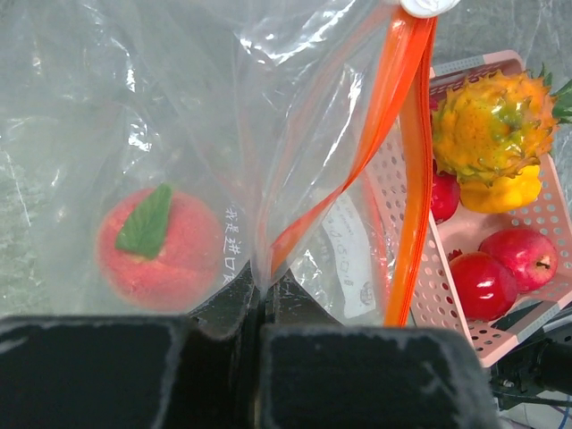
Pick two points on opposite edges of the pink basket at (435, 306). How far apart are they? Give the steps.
Physical size ≈ 16.1 cm
Edges: (466, 209), (532, 333)
Size in pixels = √((532 − 466)² + (333 − 209)²) = 140 px
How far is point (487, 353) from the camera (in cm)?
34.1
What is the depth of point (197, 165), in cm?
32.9
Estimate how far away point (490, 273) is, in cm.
37.4
